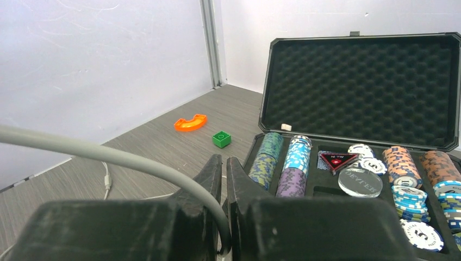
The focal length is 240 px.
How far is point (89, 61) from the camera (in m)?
0.604
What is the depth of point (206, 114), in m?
0.687
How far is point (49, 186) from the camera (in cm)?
49.5
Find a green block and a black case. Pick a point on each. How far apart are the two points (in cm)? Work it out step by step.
Green block: at (221, 138), depth ≈ 54.0 cm
Black case: at (359, 89), depth ≈ 45.9 cm
Gap in the image plane ≈ 29.0 cm
Depth gap = 54.0 - 45.9 = 8.1 cm
Distance = √(gap in the image plane² + depth gap²) = √(29.0² + 8.1²) = 30.1 cm
